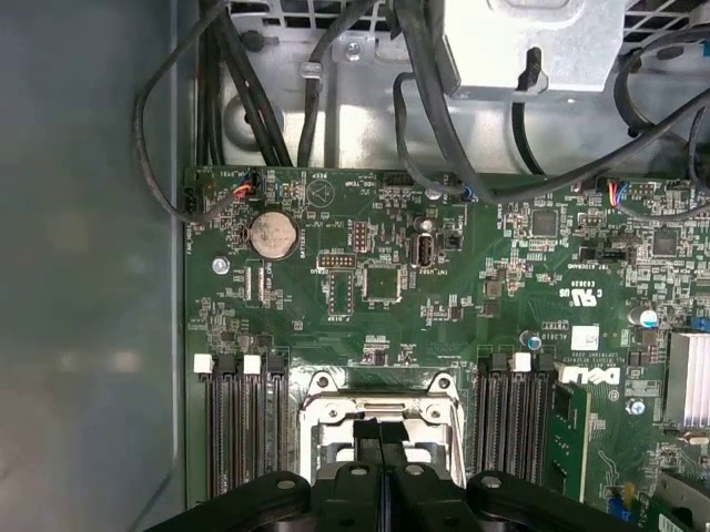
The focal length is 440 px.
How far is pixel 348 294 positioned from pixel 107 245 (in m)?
0.101

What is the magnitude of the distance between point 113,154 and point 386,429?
127mm

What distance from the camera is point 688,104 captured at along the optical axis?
18.1 cm

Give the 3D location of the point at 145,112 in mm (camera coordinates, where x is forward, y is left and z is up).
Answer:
(158, 76, 58)

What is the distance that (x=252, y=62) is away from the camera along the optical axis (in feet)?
0.689

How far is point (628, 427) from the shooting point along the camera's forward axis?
0.690ft

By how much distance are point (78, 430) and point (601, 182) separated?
21.3 cm

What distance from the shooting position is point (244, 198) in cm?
19.7

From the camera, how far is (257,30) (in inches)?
7.85

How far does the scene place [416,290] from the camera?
0.663 ft

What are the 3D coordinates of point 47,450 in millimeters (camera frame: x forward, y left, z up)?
(109, 78, -45)

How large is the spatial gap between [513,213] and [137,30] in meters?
0.167

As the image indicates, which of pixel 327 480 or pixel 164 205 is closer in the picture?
pixel 327 480

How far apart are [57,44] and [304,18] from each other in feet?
0.358

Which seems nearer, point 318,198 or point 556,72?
point 556,72

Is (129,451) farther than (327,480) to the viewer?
Yes

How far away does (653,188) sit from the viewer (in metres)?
0.203

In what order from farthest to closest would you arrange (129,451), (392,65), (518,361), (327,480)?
(392,65) > (518,361) > (129,451) > (327,480)

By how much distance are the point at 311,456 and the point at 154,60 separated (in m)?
0.179

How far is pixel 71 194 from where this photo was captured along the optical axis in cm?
11.6

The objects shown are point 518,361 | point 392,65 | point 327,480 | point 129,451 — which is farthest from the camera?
point 392,65

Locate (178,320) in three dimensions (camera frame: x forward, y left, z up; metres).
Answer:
(0.194, 0.079, -0.022)

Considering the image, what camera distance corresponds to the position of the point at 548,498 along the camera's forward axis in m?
0.098
